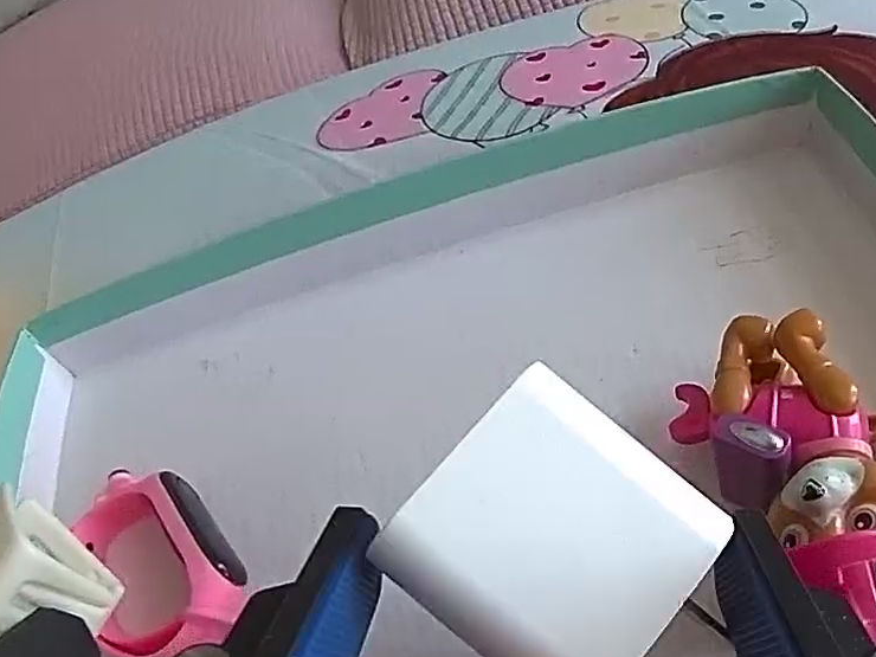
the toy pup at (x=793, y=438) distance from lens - 0.144 m.
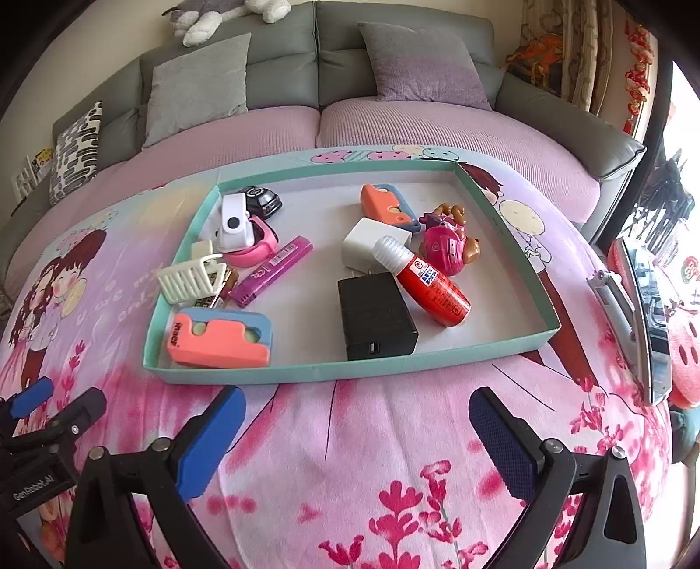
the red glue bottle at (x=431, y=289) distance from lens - 0.166 m.
